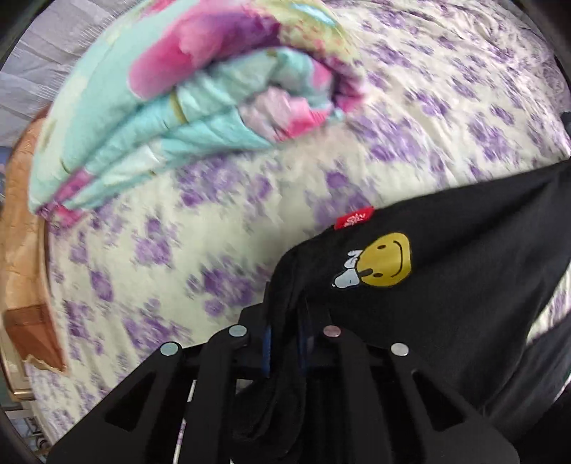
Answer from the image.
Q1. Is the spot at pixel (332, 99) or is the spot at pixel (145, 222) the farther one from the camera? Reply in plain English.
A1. I think the spot at pixel (145, 222).

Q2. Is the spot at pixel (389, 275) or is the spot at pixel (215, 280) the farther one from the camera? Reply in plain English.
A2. I think the spot at pixel (215, 280).

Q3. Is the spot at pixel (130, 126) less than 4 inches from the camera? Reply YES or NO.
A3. NO

